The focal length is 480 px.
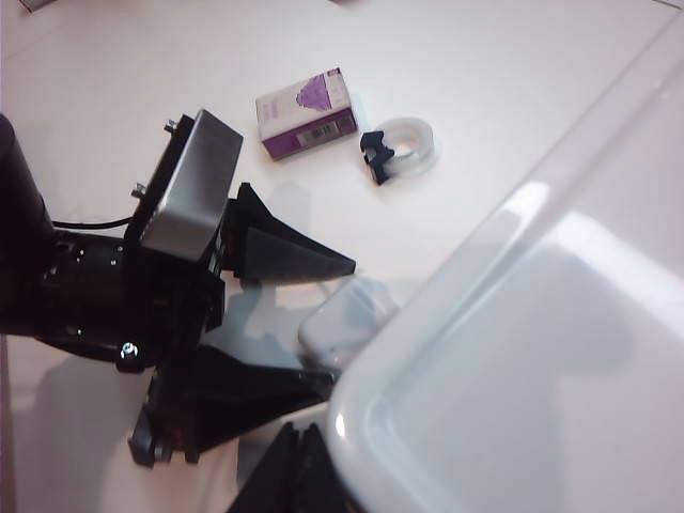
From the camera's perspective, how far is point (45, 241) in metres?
0.239

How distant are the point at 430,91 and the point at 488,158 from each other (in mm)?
91

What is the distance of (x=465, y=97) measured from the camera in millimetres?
368

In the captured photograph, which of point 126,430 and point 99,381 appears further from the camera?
point 99,381

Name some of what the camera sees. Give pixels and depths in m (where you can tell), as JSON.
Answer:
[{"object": "purple-and-white box", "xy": [307, 112], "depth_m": 0.372}, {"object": "clear ring", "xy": [402, 149]}, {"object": "case", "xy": [342, 321], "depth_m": 0.267}]

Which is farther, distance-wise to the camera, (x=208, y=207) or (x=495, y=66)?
(x=495, y=66)

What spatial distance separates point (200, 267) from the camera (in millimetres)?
255

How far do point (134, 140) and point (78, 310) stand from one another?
292mm

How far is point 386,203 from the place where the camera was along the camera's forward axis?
33.4 centimetres

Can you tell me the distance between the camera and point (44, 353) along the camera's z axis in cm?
35.4

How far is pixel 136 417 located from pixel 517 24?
0.405 metres

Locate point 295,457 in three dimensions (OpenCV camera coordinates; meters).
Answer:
(-0.010, 0.039, 0.094)

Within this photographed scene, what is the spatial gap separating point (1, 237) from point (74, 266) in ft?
0.114

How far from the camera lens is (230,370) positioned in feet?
0.735

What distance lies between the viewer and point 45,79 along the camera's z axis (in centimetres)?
62.6

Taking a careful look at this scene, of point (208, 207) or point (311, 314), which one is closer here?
point (208, 207)

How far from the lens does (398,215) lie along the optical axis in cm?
32.5

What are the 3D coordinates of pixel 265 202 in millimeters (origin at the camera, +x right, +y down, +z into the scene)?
(-63, -40, 372)
